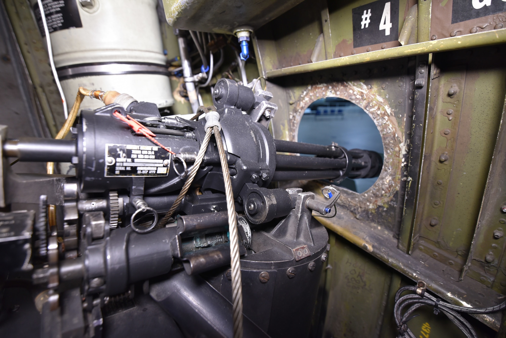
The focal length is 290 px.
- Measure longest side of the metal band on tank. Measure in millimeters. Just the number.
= 285
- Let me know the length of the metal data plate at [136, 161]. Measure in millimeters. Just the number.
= 95
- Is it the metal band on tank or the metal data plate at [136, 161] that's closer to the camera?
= metal data plate
